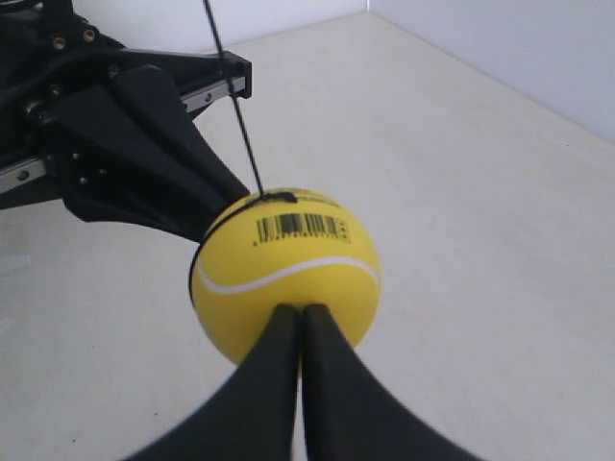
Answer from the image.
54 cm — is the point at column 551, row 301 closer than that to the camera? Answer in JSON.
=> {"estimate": true}
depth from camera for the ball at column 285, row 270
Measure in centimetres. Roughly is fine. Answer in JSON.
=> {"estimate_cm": 12}
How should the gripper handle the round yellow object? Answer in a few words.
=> Grip it firmly so it doesn't roll.
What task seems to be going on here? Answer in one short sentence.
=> A robot gripper seems to be grasping a yellow ball.
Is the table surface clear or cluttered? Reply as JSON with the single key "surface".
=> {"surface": "clear"}
